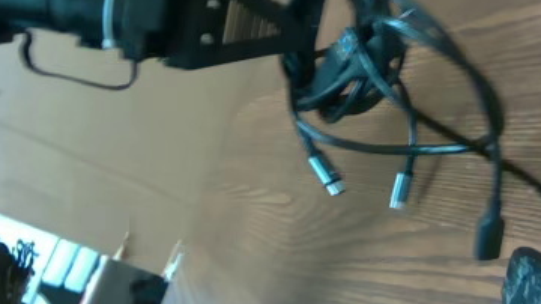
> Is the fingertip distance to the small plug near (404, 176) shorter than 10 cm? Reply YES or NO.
NO
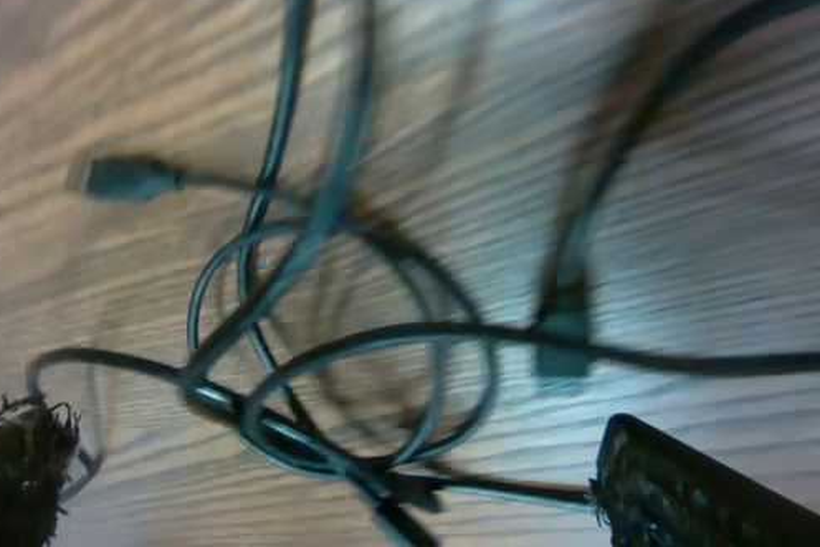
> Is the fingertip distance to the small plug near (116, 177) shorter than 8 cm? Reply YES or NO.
NO
